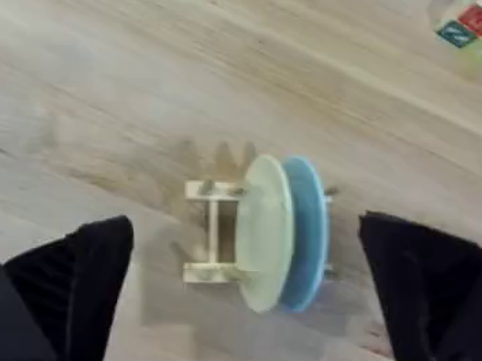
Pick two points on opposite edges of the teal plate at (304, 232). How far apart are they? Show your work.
True span ~ 10.2 cm
Opposite edges: (304, 308), (306, 160)
Span in pixels = sqrt((306 - 304)**2 + (308 - 160)**2) = 148 px
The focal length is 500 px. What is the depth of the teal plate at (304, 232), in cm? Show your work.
Distance = focal length * true span / span in pixels = 500 * 10.2 / 148 = 34.5 cm
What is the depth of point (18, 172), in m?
0.405
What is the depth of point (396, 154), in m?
0.463
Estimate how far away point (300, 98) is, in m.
0.453
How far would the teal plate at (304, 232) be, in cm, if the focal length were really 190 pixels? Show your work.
Distance = focal length * true span / span in pixels = 190 * 10.2 / 148 = 13.1 cm
